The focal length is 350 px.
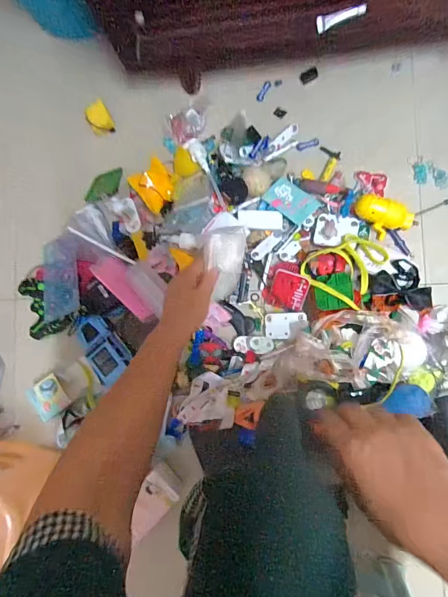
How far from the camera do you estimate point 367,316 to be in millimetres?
566

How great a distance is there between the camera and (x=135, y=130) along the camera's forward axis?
3.318 feet

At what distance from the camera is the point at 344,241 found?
2.001 ft

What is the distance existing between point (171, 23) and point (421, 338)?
2.318ft

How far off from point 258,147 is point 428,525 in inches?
24.33

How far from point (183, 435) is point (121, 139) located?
32.13 inches

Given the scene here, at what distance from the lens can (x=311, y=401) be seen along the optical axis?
0.593 meters

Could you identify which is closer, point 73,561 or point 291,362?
point 73,561

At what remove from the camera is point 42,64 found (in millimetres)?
841

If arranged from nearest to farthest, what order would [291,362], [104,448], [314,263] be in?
[104,448] < [291,362] < [314,263]

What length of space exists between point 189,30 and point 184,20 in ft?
0.051

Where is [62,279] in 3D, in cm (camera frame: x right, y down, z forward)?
(-31.6, -3.7, 69.2)

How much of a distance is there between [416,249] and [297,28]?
0.458 metres

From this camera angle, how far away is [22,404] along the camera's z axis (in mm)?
778

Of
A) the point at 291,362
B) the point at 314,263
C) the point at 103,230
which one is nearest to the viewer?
the point at 291,362

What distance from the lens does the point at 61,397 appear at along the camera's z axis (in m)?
0.657

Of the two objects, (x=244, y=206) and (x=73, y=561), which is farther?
(x=244, y=206)

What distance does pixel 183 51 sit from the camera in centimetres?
66.3

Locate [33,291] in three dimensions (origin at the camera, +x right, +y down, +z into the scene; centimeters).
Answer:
(-37.2, -1.4, 68.9)

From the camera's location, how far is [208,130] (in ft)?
2.296

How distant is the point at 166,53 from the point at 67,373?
63.4 cm

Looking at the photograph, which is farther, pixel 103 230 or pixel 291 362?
pixel 103 230

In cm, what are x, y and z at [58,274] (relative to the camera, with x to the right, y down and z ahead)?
(-33.0, -4.9, 70.3)
